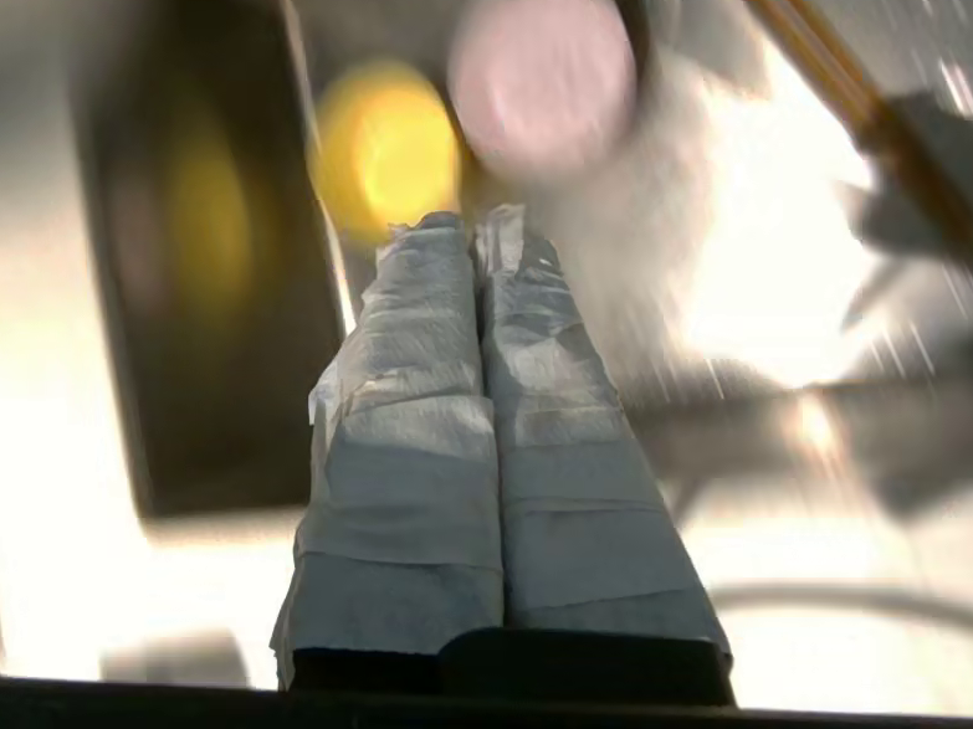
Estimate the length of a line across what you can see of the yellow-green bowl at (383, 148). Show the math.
True span: about 11.5 cm
Edge pixels: (313, 182), (449, 118)
Span in the image = sqrt((449 - 313)^2 + (182 - 118)^2) = 150 px
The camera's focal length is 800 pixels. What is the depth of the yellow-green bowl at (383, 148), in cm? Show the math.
Depth = focal length * true span / span in the image = 800 * 11.5 / 150 = 61.3 cm
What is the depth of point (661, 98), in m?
0.507
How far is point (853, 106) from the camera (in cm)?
44.8
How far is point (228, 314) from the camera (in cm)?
56.0
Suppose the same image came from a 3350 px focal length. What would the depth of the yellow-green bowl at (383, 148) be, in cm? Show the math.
Depth = focal length * true span / span in the image = 3350 * 11.5 / 150 = 256.8 cm
